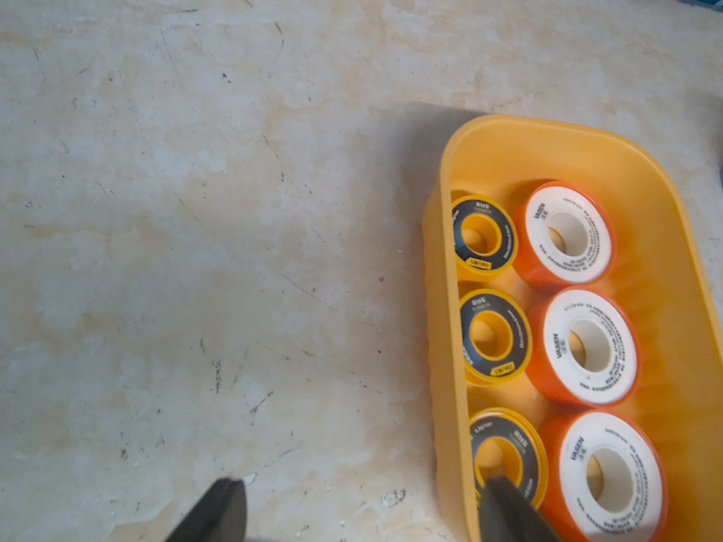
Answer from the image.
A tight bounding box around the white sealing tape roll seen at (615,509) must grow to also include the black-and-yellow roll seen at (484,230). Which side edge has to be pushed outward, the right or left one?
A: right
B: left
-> B: left
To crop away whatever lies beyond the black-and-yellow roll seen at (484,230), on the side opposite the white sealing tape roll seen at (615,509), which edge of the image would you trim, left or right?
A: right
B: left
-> B: left
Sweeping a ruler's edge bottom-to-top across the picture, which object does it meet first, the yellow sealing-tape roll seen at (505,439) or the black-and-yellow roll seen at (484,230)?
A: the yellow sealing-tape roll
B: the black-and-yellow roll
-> A: the yellow sealing-tape roll
